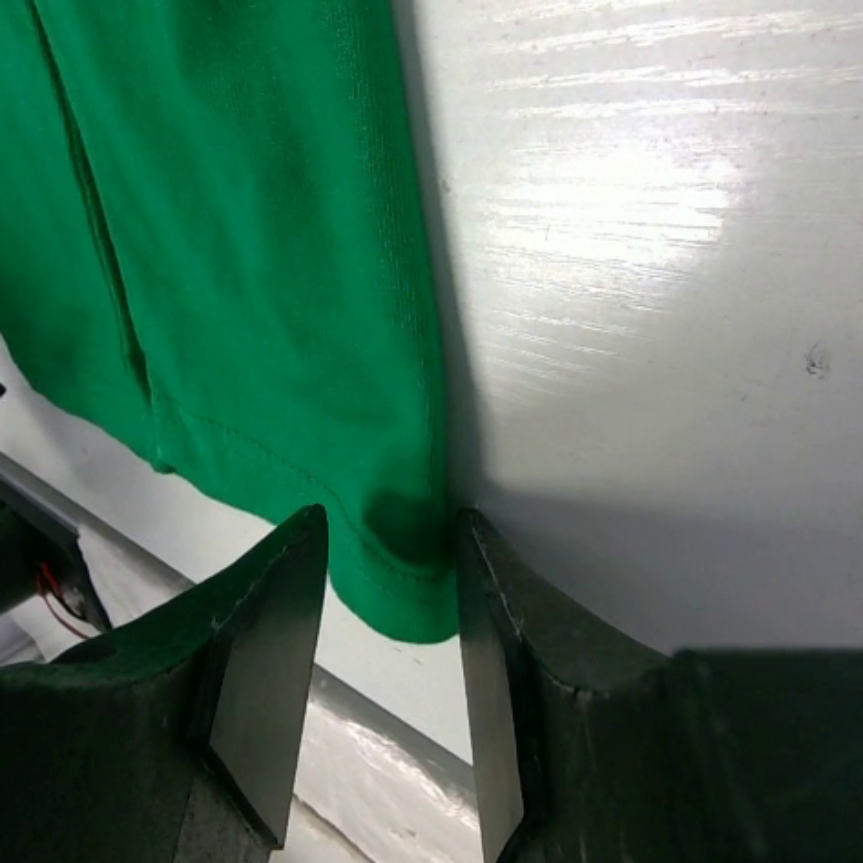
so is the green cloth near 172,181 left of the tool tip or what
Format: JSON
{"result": true}
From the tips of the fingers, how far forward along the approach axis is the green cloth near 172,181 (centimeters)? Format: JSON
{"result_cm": 6.4}
